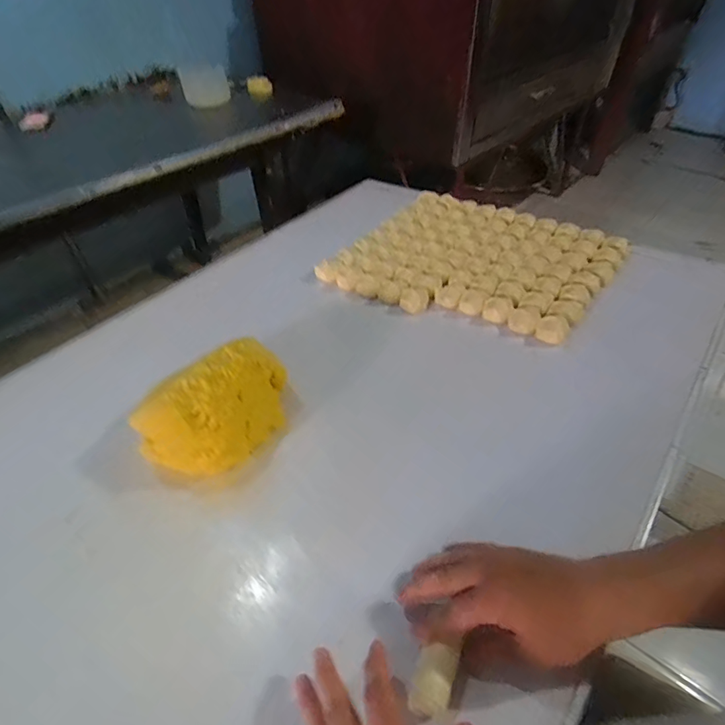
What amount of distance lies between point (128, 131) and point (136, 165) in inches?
5.09

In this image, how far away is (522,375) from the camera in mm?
685

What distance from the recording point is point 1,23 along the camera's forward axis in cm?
149.8

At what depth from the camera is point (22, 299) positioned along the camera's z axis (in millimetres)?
1856

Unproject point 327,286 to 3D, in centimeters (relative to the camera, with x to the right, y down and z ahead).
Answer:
(-6.1, -13.4, 78.9)

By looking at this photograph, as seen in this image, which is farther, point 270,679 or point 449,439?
point 449,439

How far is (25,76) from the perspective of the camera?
1592mm

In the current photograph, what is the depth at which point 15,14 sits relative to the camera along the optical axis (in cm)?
151.0

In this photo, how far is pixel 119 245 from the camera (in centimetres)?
215.4

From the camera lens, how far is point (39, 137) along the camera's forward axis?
5.465 ft

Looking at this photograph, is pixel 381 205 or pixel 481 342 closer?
pixel 481 342

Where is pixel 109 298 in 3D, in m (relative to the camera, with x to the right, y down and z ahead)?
(-1.243, -0.314, 2.193)

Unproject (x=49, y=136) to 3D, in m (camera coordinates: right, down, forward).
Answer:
(-1.179, -0.850, 1.680)

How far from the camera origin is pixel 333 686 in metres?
0.33

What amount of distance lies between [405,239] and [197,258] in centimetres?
193.6

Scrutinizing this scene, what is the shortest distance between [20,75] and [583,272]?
1987mm

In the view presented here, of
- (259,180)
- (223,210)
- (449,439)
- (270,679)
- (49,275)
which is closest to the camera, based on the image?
(270,679)

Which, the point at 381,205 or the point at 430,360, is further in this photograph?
the point at 381,205

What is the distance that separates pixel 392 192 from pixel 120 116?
142.6cm

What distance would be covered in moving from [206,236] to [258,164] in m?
0.95

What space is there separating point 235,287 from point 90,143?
135.6cm

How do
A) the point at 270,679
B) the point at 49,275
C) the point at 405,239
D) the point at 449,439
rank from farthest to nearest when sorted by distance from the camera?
the point at 49,275 → the point at 405,239 → the point at 449,439 → the point at 270,679

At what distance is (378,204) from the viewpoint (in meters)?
1.03
